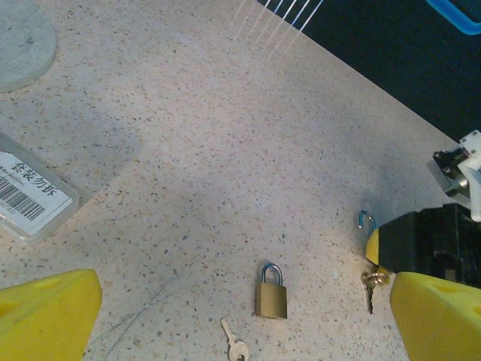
**how far away is the loose silver key from the camera in this shot
Tell me briefly.**
Maybe 20.3 cm.

**how much the gripper must go left-right, up-down and front-back for touching the small brass padlock? Answer in a sentence.**
Shift 2.2 cm right, 10.9 cm down and 9.4 cm forward.

**If we only count the gripper's forward direction, how far is the barcode label from the fingertips? Tell me briefly.**
7.8 cm from the fingertips.

**Determine whether the grey disc is within 13 cm of the end-effector fingertips.**
No.

**To get the tool pointing straight at the loose silver key, which way do I go and by how much? Tell me briefly.**
Roughly 0.6 cm left and 12.3 cm down.

**Measure the sideways offset of the barcode label from the jaws. Tell me briefly.**
From here, 12.8 cm left.

